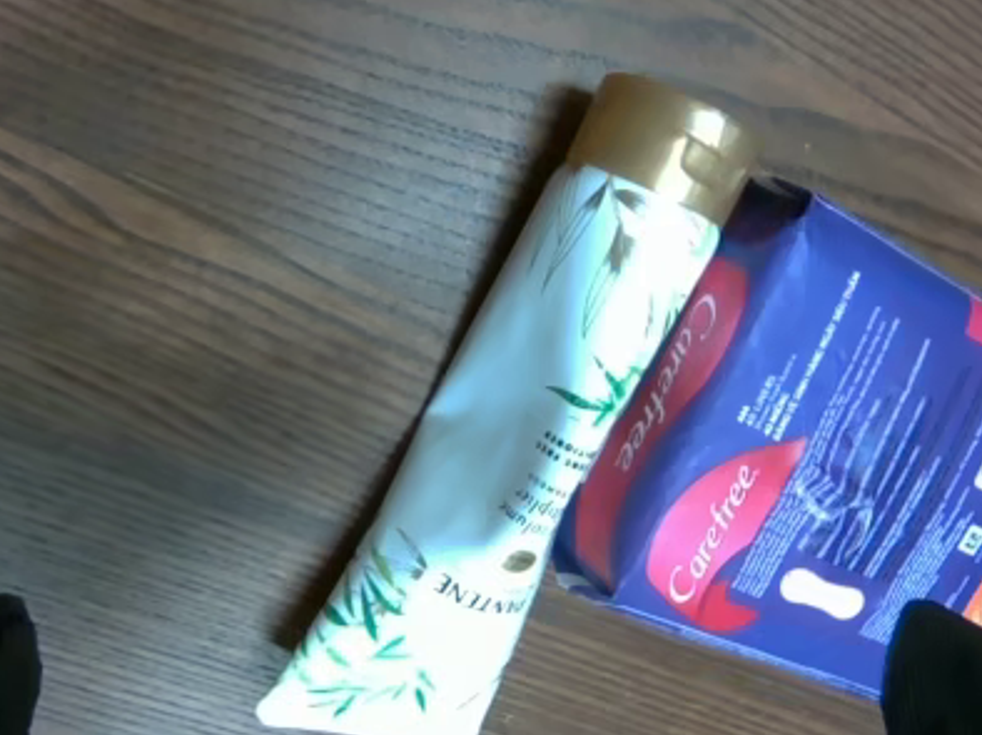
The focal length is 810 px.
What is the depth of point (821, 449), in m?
0.21
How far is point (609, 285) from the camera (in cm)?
20.4
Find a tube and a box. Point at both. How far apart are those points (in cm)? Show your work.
Tube: at (392, 671), depth ≈ 23.4 cm
Box: at (798, 502), depth ≈ 21.7 cm
Difference in the image plane ≈ 12.2 cm
Depth difference = 23.4 - 21.7 = 1.7 cm
Total distance = sqrt(difference in the image plane^2 + depth difference^2) = sqrt(12.2^2 + 1.7^2) = 12.3 cm
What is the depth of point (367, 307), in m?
0.24
